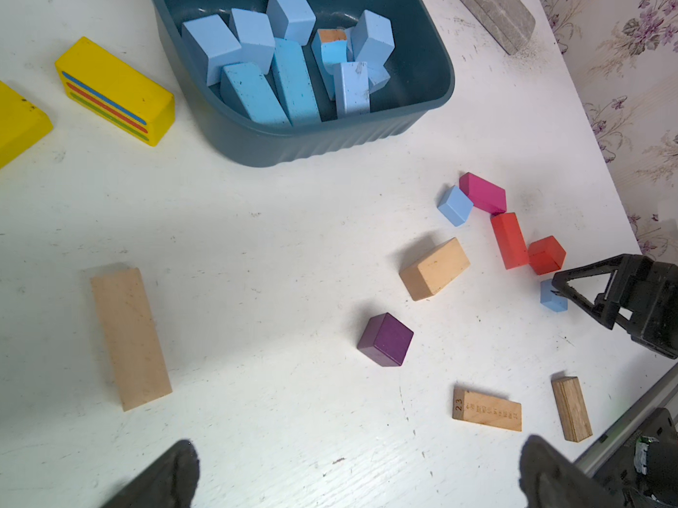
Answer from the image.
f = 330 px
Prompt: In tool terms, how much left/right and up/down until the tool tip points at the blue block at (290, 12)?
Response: 61 millimeters to the left, 146 millimeters up.

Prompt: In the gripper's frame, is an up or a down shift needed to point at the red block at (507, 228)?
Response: Down.

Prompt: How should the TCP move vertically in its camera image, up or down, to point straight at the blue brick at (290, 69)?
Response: Up.

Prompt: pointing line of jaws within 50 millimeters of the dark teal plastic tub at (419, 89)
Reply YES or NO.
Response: NO.

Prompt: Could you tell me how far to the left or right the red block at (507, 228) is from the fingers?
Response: 170 millimeters to the right.

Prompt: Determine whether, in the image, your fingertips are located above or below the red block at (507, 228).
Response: Below.

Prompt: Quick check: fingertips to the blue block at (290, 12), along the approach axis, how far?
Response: 283 millimeters.

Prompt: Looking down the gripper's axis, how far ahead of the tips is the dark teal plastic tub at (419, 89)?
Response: 329 millimeters.

